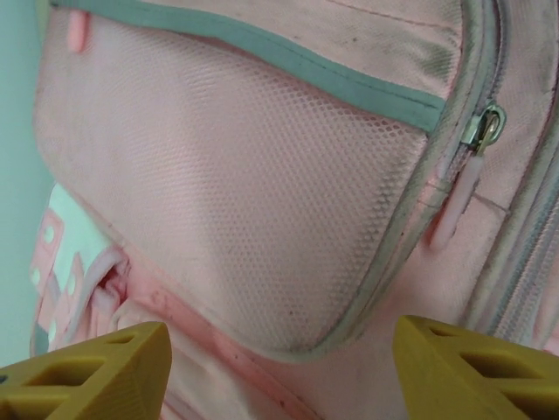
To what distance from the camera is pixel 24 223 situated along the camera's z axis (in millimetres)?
481

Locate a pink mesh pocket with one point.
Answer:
(237, 193)

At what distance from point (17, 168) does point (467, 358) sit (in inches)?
23.49

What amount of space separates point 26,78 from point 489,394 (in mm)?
676

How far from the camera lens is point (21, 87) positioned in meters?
0.52

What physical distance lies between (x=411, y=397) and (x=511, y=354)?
26 millimetres

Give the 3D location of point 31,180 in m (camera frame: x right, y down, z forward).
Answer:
(-0.362, -0.043, 0.500)

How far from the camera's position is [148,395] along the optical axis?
0.263ft

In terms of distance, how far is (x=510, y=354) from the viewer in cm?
6.9

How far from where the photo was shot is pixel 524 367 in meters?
0.07

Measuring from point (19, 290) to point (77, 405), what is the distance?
518 millimetres

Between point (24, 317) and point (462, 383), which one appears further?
point (24, 317)

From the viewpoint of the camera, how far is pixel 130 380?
0.235 ft

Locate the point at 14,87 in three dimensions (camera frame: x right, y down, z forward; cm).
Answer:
(-39.5, -18.5, 51.1)

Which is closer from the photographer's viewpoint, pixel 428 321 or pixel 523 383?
pixel 523 383

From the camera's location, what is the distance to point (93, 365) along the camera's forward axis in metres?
0.07

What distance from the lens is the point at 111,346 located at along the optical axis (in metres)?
0.08
